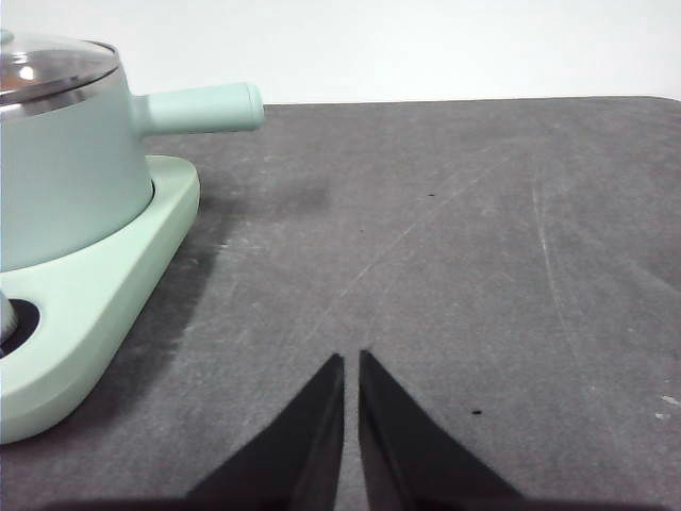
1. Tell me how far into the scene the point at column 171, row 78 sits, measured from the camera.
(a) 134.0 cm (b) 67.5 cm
b
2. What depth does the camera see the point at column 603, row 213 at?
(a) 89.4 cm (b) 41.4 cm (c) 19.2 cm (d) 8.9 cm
b
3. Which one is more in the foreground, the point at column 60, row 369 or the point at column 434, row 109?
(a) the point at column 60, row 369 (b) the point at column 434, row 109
a
